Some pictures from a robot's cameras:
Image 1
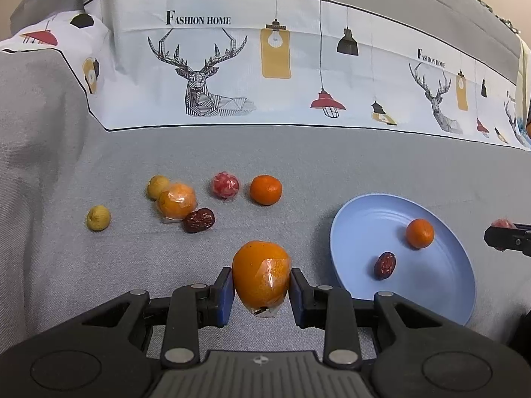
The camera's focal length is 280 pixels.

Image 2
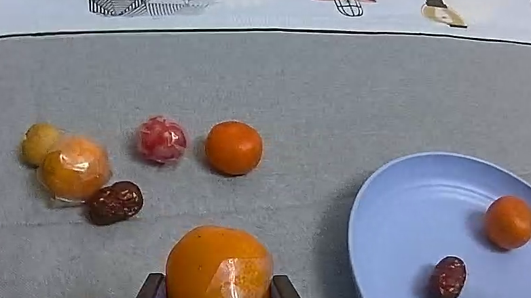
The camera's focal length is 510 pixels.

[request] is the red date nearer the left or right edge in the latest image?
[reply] right
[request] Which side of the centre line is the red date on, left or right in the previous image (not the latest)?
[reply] right
